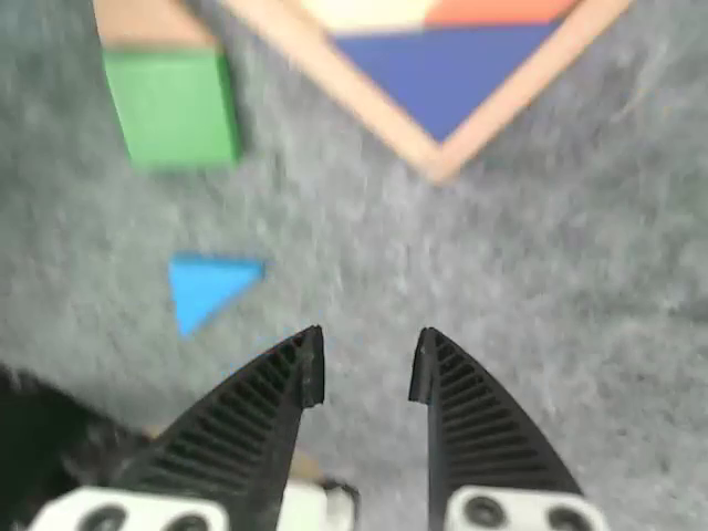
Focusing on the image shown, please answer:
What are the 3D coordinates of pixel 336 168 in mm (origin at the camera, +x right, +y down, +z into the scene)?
(-4, -32, 176)

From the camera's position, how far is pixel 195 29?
5.85 inches

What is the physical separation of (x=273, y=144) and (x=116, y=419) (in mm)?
160

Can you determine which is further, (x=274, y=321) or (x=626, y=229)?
(x=274, y=321)

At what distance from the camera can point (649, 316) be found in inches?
7.94

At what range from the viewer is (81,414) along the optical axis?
0.23m

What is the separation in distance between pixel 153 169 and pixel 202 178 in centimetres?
1.8

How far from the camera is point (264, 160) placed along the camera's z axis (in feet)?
0.58

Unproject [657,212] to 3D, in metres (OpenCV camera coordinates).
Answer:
(0.110, -0.017, 0.180)

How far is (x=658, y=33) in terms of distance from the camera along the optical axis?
0.15 metres

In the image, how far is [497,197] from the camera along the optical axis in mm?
179

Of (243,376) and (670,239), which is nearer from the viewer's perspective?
(243,376)

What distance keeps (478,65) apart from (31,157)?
0.508 ft

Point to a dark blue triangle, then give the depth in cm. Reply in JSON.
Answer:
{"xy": [454, 72], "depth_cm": 15.1}

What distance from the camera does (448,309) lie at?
204 mm

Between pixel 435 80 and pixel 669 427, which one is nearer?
pixel 435 80

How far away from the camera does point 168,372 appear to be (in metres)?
0.23

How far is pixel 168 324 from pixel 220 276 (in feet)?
0.14
